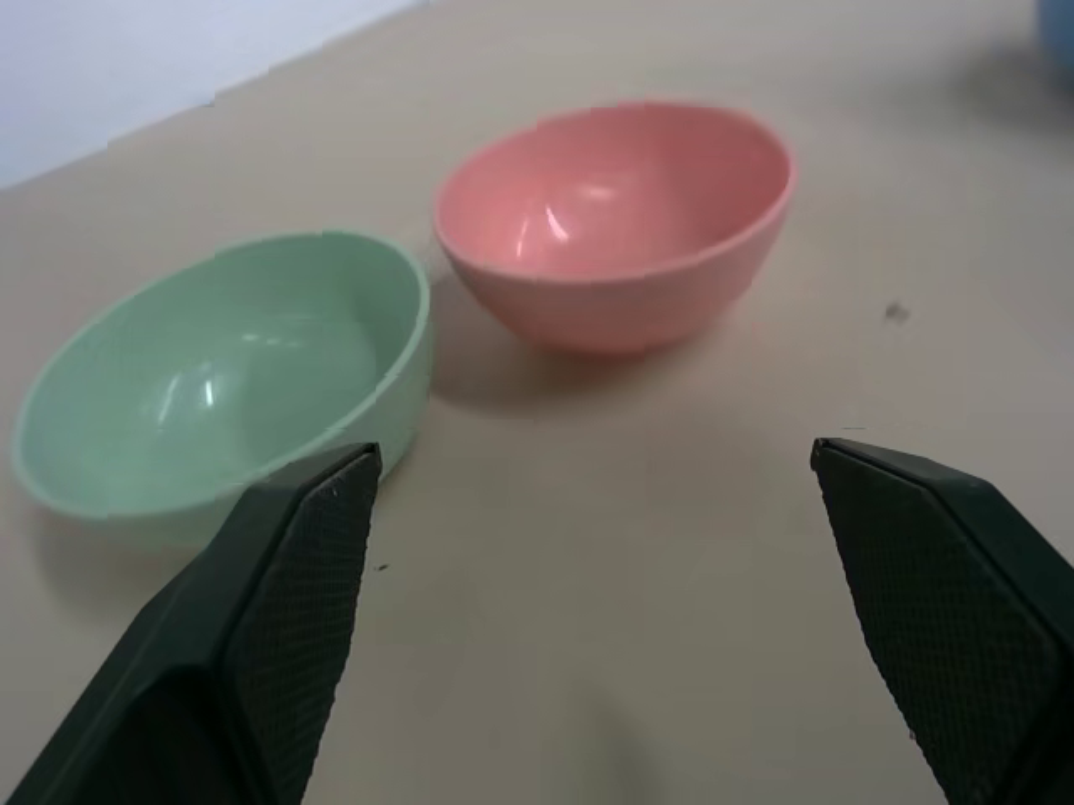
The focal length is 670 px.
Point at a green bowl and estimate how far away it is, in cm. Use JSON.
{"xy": [227, 368], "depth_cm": 26.0}
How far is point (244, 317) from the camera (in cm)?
26.1
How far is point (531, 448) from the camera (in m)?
0.22
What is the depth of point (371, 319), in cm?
24.8
